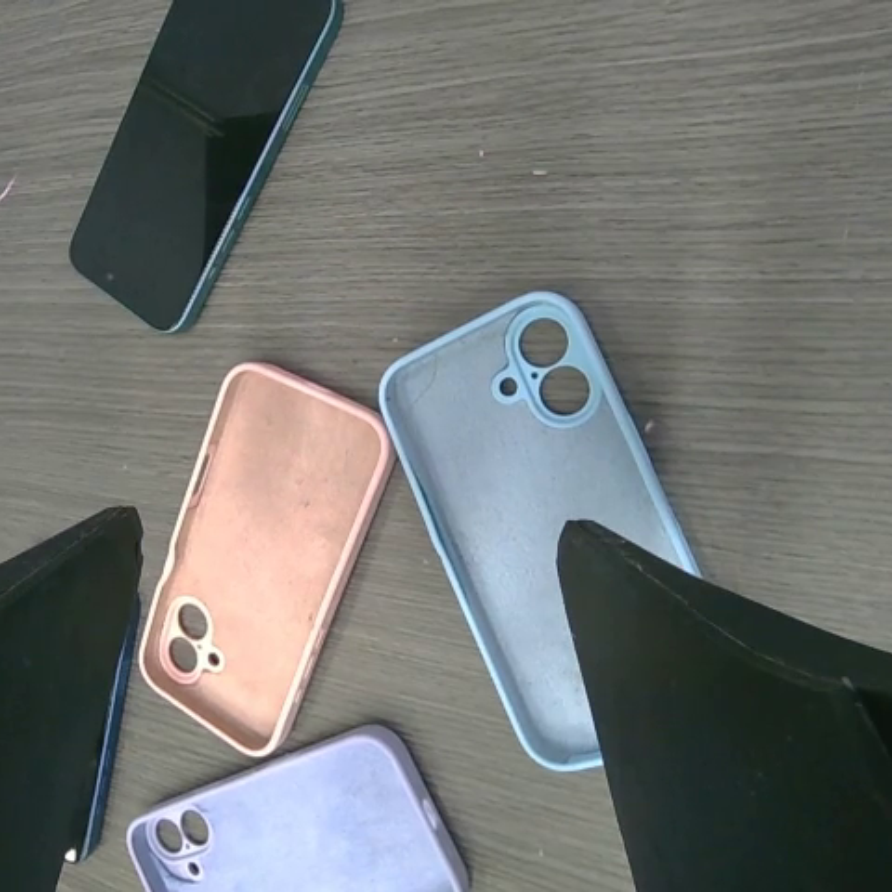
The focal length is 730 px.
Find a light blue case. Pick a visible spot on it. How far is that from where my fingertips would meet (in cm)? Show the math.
Where the fingertips would meet: at (345, 533), depth ≈ 14.9 cm
Light blue case: at (498, 469), depth ≈ 25.1 cm
Ahead = object depth - fingertip depth = 25.1 - 14.9 = 10.2 cm
Right of the fingertips ≈ 5.1 cm
Down from the fingertips ≈ -1.0 cm
Distance = sqrt(ahead^2 + right^2 + down^2) = sqrt(10.2^2 + 5.1^2 + (-1.0)^2) = 11.4 cm
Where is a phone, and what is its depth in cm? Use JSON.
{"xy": [231, 69], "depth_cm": 27.8}
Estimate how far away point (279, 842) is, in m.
0.301
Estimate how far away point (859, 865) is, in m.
0.064
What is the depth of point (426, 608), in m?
0.270
